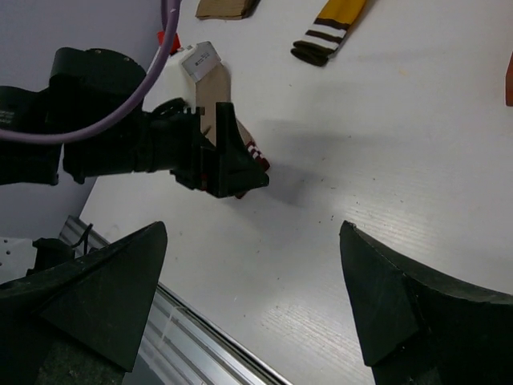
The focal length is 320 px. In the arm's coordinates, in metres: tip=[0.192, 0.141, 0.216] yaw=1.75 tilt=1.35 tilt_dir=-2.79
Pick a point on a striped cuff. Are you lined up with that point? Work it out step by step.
Striped cuff: at (323, 39)
Going straight down, the gripper lands at: (390, 281)
Offset right in the picture ~ -0.038 m
Offset up in the picture ~ 0.341 m
Picture right, in the arm's axes = (cos(yaw), sin(yaw)) = (cos(1.75), sin(1.75)) = (-0.178, 0.984)
Picture up, in the arm's axes = (-sin(yaw), cos(yaw)) = (-0.984, -0.178)
Move = offset right * picture right + offset up * picture up = -0.038 * (-0.178, 0.984) + 0.341 * (-0.984, -0.178) = (-0.329, -0.098) m
New position = tip + move = (0.192, 0.141) + (-0.329, -0.098) = (-0.137, 0.043) m
Distance to move = sqrt((-0.329)**2 + (-0.098)**2) = 0.343 m
Lined up (within 0.02 m)? 0.343 >= 0.02, so no
